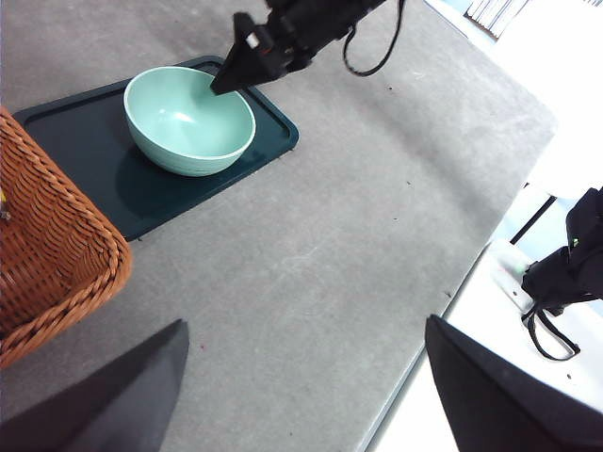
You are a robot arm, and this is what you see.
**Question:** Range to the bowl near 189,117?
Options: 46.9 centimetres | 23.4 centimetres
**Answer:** 46.9 centimetres

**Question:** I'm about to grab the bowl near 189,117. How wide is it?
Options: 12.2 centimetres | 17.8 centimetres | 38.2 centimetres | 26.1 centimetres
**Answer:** 12.2 centimetres

